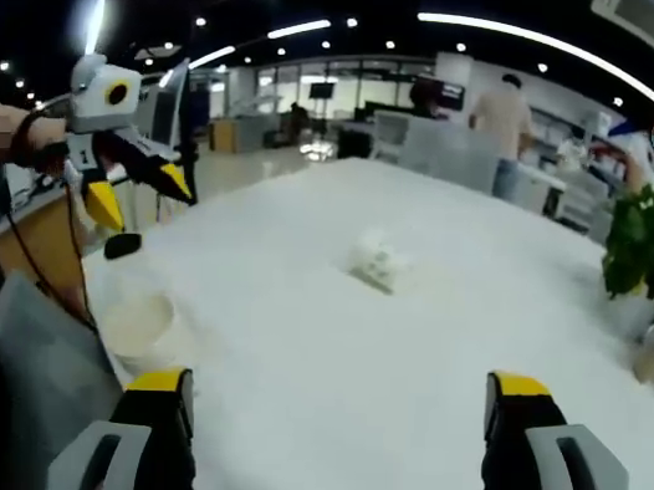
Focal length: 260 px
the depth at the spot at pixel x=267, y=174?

about 12.2 ft

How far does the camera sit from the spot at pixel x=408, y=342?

about 1.0 ft

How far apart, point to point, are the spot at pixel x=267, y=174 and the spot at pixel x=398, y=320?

about 12.1 ft

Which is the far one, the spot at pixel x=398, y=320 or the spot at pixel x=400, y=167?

the spot at pixel x=400, y=167

